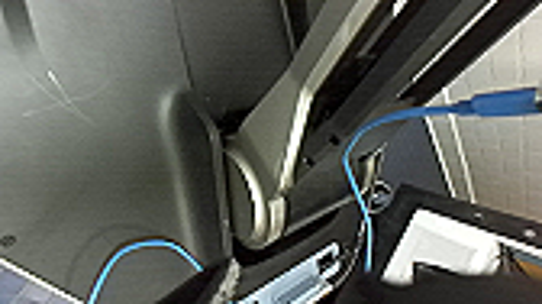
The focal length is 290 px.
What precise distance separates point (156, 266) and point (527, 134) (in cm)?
139.3

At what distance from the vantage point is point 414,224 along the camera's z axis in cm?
91.4

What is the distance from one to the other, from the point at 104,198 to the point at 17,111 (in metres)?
0.10

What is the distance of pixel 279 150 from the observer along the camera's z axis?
0.25 m

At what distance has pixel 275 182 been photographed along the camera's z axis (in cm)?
26.3

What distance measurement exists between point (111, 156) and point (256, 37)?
24.1 cm

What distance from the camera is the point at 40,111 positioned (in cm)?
23.3

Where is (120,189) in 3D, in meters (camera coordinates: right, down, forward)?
(-0.138, 0.028, 0.273)

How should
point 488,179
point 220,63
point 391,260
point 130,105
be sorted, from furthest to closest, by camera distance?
1. point 488,179
2. point 391,260
3. point 220,63
4. point 130,105

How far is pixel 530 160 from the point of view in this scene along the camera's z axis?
119.1 cm

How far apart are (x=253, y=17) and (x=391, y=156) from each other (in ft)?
3.39

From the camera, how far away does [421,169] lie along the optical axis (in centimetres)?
144.2

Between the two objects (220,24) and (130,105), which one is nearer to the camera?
(130,105)

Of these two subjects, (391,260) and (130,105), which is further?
(391,260)

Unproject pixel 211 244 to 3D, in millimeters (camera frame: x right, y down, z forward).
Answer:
(-61, 93, 319)

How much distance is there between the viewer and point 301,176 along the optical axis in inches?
10.49

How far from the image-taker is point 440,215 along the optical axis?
891mm

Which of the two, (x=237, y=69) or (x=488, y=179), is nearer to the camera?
(x=237, y=69)

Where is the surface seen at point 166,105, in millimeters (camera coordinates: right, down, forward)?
(-101, -55, 289)

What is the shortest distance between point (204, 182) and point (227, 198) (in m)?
0.03

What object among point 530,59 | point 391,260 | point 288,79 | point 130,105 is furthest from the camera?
point 391,260

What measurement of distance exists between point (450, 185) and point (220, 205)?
5.879ft

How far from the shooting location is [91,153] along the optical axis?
0.26 meters
